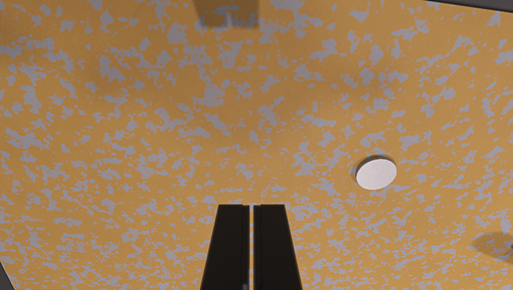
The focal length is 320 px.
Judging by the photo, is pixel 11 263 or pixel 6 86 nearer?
pixel 6 86

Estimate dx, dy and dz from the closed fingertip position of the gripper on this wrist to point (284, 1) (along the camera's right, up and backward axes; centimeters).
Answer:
(1.2, 7.8, -1.7)

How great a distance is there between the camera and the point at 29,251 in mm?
200

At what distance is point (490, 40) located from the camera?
0.128 meters

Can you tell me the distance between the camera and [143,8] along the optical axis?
120 mm

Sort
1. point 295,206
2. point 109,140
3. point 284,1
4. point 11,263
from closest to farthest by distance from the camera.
point 284,1 < point 109,140 < point 295,206 < point 11,263

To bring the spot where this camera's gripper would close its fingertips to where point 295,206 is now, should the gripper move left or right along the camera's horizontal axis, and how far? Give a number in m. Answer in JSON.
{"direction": "right", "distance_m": 0.023}

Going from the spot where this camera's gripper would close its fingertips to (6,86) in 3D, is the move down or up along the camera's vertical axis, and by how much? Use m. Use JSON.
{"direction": "up", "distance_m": 0.049}

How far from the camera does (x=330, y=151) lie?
158 mm

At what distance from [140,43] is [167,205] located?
0.090 meters

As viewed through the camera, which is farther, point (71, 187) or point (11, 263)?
point (11, 263)

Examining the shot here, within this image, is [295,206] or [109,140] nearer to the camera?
[109,140]

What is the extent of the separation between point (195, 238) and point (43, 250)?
9.8cm

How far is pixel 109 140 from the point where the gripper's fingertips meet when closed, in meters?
0.090

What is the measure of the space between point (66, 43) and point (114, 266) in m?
0.146

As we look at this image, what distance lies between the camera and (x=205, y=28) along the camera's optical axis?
4.91 inches

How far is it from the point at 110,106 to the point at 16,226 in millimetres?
108

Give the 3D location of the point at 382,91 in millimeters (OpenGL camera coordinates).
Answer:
(56, 24, -140)

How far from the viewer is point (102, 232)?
7.49 inches

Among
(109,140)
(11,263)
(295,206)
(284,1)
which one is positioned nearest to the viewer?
(284,1)

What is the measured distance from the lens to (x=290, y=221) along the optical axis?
0.611ft

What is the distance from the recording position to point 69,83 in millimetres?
137

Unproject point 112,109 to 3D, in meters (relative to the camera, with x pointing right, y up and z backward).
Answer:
(-0.065, 0.016, -0.144)

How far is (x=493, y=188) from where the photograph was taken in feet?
0.567

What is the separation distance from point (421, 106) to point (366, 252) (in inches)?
4.09

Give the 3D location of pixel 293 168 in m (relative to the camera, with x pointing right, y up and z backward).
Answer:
(0.019, -0.012, -0.164)
